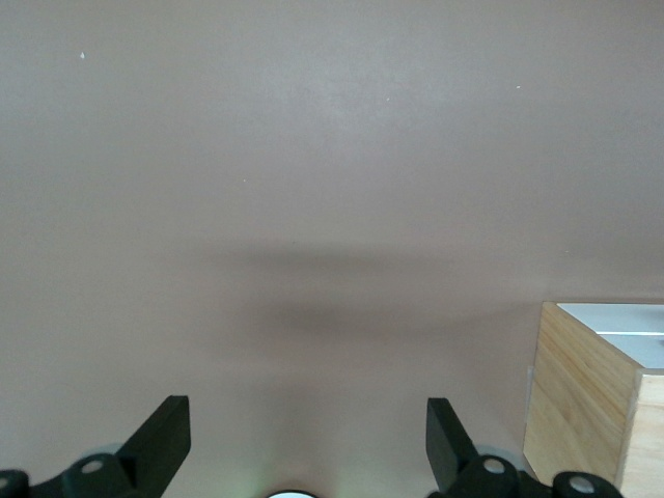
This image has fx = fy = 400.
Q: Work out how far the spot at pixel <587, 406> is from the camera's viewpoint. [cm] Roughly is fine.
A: 46 centimeters
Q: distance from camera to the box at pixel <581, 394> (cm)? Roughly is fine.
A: 47 centimeters
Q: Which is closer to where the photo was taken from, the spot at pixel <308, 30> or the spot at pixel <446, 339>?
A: the spot at pixel <308, 30>
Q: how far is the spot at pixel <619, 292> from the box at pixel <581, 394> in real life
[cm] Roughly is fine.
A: 18 centimeters
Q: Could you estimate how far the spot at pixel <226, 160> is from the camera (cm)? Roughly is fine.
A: 54 centimeters
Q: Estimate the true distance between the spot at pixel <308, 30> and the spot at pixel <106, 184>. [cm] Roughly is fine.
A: 34 centimeters
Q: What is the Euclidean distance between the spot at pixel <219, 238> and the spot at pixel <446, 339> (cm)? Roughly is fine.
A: 36 centimeters
